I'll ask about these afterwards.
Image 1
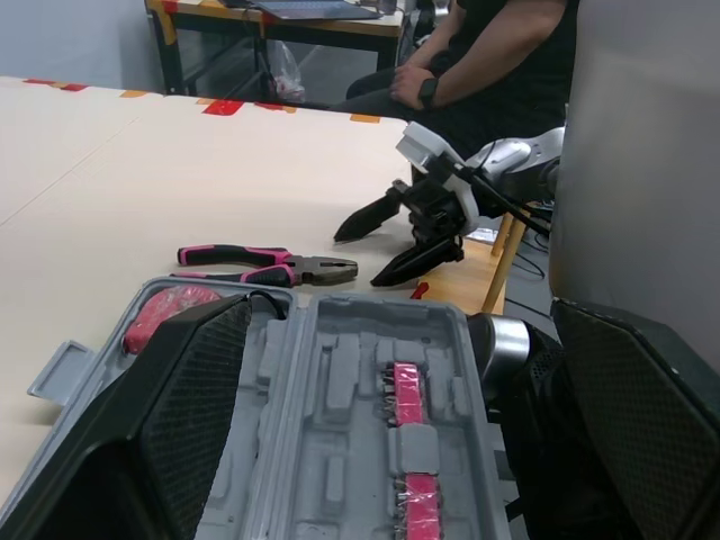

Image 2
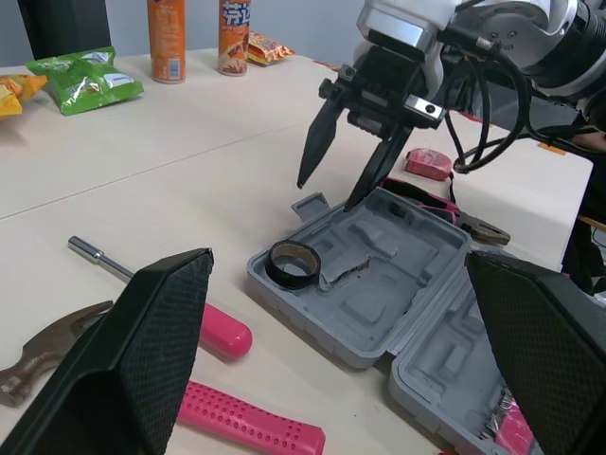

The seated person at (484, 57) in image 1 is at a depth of 85 centimetres.
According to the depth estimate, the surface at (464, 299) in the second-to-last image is 41 centimetres from the camera.
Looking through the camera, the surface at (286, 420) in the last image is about 20 centimetres away.
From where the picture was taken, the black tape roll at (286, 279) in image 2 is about 28 centimetres away.
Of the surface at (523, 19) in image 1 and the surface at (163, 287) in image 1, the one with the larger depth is the surface at (523, 19) in image 1.
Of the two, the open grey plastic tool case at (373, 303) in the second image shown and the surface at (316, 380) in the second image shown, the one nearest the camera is the surface at (316, 380) in the second image shown.
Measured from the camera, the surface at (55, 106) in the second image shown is 50 centimetres away.
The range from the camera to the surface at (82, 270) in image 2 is 28 centimetres.
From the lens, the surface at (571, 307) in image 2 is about 7 centimetres away.
